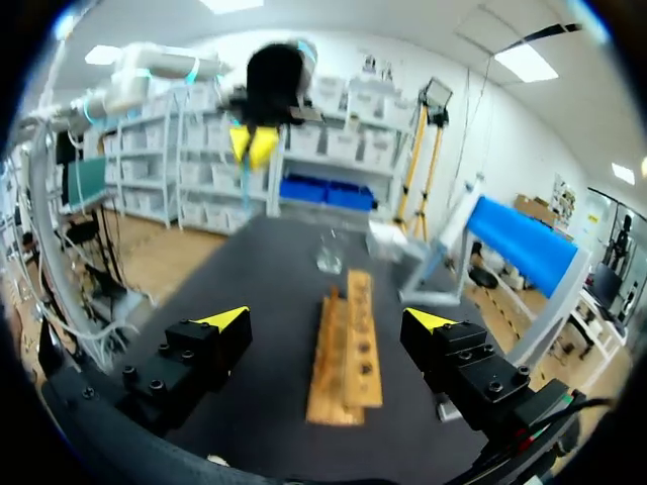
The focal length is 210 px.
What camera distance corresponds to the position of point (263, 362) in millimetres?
261

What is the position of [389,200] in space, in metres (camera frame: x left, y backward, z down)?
(-0.696, -2.307, -0.400)

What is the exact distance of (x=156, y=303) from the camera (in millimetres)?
1095

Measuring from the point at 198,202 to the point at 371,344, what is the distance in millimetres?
2529

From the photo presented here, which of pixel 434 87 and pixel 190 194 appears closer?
pixel 434 87

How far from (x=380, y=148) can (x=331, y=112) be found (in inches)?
20.84

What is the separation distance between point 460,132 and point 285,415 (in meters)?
2.876

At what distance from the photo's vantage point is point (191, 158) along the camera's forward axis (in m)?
2.239

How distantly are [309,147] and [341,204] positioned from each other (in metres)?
0.592

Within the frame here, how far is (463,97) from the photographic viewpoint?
1.821 m

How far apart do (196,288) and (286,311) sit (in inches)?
7.69

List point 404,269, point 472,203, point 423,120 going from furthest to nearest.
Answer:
point 423,120 → point 404,269 → point 472,203

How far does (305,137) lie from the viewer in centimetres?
173.8

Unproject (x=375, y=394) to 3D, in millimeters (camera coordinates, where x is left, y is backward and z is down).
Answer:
(-46, -161, 154)

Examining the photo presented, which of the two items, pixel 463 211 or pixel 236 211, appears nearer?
pixel 463 211

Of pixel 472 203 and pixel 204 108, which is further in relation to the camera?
pixel 204 108

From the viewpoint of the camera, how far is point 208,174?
206.0cm

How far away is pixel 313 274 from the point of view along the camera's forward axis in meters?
0.499

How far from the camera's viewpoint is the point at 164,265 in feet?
4.873

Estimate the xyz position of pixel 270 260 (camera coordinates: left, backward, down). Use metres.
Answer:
(0.144, -0.524, 0.061)

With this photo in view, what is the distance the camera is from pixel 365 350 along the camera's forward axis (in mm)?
226

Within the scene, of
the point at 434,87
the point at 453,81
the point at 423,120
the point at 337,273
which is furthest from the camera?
the point at 453,81

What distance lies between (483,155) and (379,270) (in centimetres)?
269.6
